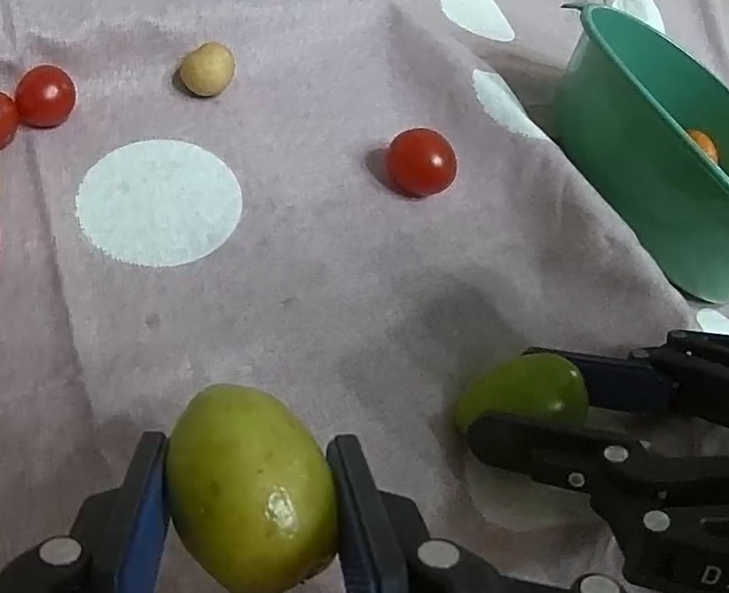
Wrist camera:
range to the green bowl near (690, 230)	23.4 cm.
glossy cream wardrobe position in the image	No glossy cream wardrobe visible.
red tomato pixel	(421, 162)
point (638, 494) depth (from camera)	12.1 cm.
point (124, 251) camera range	18.8 cm.
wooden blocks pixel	Not in this picture.
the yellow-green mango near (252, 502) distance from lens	9.0 cm.
